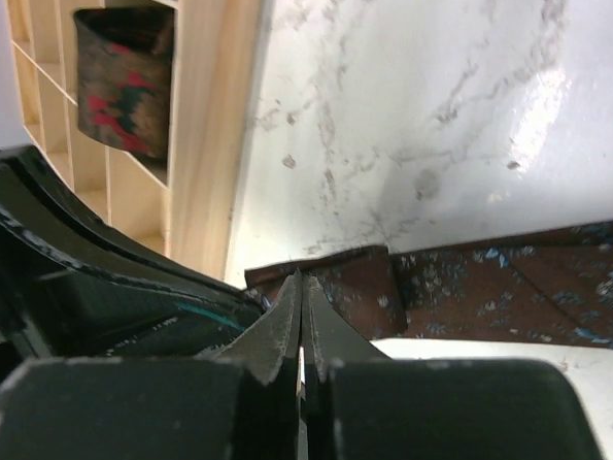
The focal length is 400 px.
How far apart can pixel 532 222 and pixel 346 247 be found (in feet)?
0.317

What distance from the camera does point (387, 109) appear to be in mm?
185

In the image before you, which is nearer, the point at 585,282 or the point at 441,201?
the point at 585,282

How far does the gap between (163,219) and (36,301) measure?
25.9 cm

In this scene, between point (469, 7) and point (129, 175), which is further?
point (129, 175)

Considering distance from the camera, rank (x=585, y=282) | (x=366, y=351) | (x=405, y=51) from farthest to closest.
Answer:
1. (x=405, y=51)
2. (x=585, y=282)
3. (x=366, y=351)

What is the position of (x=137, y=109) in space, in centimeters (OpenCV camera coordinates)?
(-10.6, -7.5, 25.1)

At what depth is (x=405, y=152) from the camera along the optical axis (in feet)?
0.600

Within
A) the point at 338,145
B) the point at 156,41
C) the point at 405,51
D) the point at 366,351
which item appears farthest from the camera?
the point at 156,41

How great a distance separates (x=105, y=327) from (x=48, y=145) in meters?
0.434

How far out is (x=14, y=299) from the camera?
13.1 centimetres

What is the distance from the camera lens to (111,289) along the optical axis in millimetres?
154

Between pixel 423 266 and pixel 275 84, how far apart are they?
13.9 centimetres

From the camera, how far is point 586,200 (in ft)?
0.444

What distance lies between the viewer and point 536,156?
5.66 inches

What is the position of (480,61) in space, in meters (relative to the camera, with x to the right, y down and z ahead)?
(0.066, -0.064, 0.151)

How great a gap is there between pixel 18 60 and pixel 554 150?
62.5 cm

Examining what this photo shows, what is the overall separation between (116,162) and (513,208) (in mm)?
301

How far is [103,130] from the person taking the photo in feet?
0.854

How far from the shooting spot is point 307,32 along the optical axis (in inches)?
8.31

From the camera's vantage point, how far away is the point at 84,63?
9.71 inches

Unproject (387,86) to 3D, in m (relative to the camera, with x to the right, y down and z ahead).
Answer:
(0.037, -0.066, 0.183)

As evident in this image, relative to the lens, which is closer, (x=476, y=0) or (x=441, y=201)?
(x=476, y=0)
